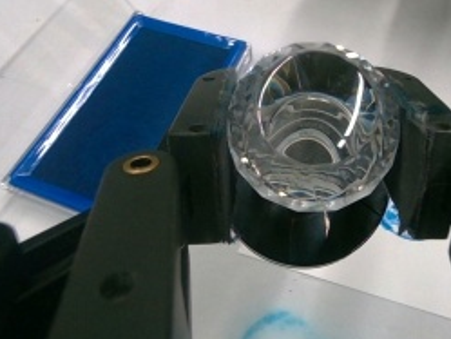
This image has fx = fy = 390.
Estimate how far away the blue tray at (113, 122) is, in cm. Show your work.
Real size ≈ 13.6 cm
Edge pixels: (32, 193), (196, 29)
Apparent size = √((196 - 32)² + (193 - 29)²) = 232 px
Distance from the camera = focal length · real size / apparent size = 390 · 13.6 / 232 = 22.9 cm
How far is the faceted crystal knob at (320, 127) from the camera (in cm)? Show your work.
Real size ≈ 3.7 cm
Edge pixels: (229, 127), (397, 127)
Apparent size = 397 - 229 = 168 px
Distance from the camera = focal length · real size / apparent size = 390 · 3.7 / 168 = 8.6 cm
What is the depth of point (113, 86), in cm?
23.9
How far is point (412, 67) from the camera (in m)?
0.26
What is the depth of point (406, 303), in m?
0.19
